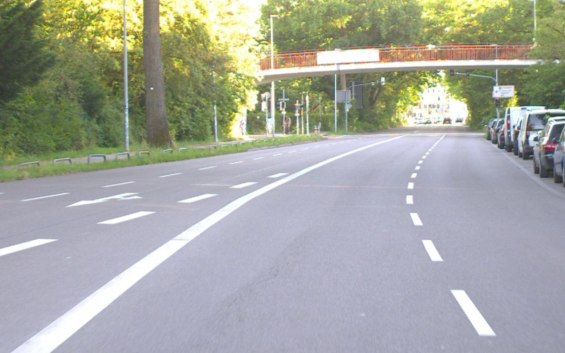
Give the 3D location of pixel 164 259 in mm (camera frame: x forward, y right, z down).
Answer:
(17193, -1267, 883)

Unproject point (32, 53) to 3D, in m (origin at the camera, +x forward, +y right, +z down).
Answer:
(49.89, -7.79, -3.80)

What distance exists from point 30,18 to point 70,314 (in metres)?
40.2

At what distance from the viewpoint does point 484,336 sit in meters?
11.3

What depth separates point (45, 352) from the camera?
34.3ft

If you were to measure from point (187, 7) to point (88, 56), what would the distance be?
16.7 m

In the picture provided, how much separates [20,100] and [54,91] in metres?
7.01

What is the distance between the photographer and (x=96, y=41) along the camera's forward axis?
61849mm

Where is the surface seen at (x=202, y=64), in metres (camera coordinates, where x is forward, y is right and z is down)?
(78.89, -3.94, -5.49)

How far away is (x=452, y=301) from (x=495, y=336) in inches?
88.6

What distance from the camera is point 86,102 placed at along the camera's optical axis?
65.7 metres

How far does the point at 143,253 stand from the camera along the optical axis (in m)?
17.9

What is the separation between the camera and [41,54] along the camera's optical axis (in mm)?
49946

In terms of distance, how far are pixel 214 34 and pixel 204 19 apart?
2.85 feet

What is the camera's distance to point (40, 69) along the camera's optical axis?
49950 mm

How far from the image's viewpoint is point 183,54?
79.4m

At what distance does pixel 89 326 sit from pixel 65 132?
50809mm

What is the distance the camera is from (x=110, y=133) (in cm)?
7094
